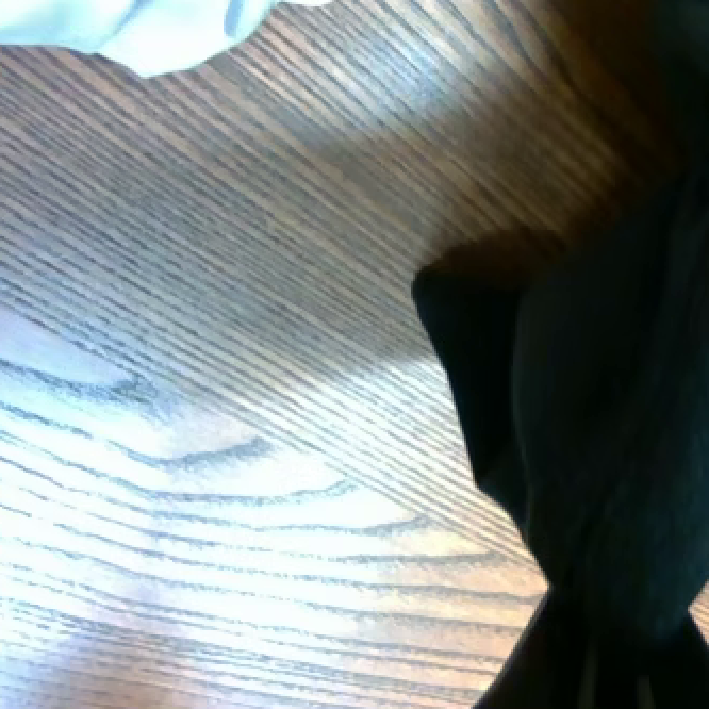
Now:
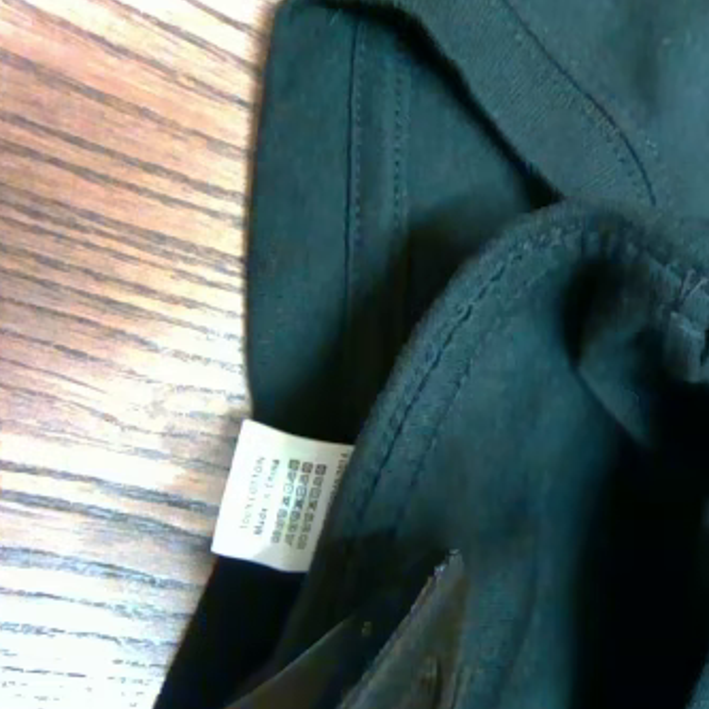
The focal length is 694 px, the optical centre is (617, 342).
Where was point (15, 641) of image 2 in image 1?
[393, 27]
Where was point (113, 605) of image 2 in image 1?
[447, 36]
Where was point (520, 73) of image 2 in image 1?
out of view
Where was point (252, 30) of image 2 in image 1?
out of view
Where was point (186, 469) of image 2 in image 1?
out of view
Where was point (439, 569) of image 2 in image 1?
on the gripper
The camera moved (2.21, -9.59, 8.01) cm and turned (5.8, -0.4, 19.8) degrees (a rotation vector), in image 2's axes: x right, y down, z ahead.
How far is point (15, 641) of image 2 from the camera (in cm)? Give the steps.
Same point in image 1: (393, 27)
Lens distortion: too large to triangulate
Depth ≈ 12.2 cm
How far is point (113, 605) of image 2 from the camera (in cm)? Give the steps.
Same point in image 1: (447, 36)
Lens distortion: too large to triangulate
Depth ≈ 12.7 cm
